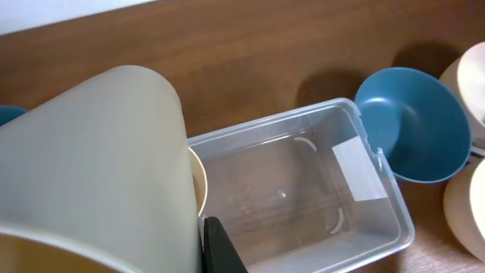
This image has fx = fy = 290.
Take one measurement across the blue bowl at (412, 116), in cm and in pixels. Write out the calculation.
Actual size ≈ 16.8 cm
Edge pixels: (396, 67), (434, 181)
Size in the image = √((434 − 396)² + (181 − 67)²) = 120 px
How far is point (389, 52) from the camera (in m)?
0.513
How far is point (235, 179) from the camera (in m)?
0.427
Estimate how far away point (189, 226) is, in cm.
8.1
